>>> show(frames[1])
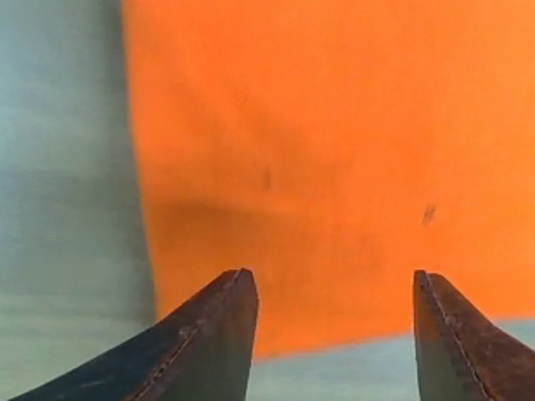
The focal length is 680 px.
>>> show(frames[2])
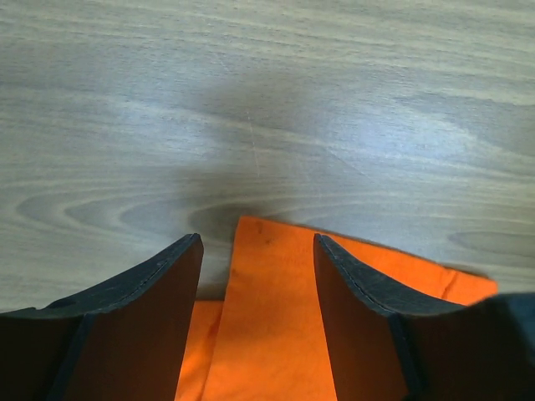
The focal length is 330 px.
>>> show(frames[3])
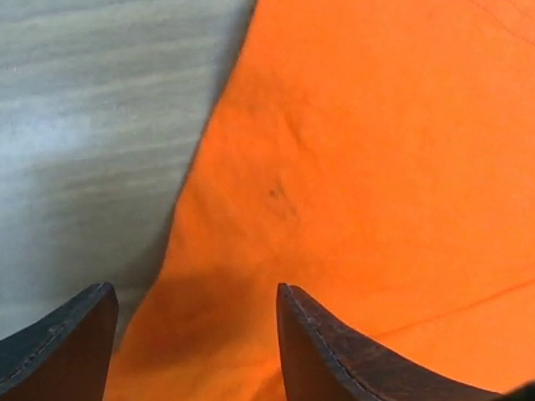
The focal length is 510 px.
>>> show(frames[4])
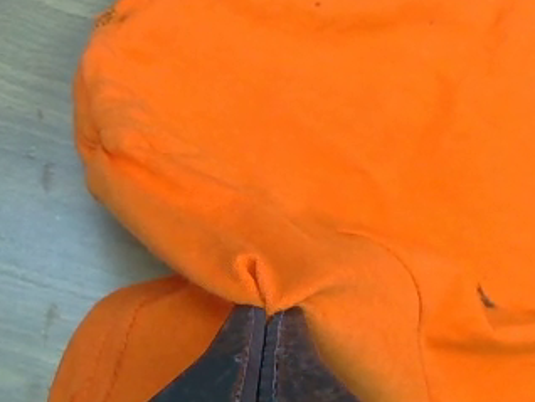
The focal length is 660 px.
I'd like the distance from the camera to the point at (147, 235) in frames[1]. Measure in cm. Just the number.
18.5
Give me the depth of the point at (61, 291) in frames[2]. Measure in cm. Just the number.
17.9
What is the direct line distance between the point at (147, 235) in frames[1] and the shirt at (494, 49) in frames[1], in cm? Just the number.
11.0
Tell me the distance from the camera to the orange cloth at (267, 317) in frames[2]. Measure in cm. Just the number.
18.3
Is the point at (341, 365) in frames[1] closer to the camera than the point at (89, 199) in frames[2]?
No
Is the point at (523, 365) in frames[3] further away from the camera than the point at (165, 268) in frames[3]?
Yes
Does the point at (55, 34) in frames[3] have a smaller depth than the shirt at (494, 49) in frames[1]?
Yes
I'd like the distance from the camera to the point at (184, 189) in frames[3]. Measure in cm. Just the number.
16.4
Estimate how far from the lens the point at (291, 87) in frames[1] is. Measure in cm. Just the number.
18.0
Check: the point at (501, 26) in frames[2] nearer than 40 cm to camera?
Yes
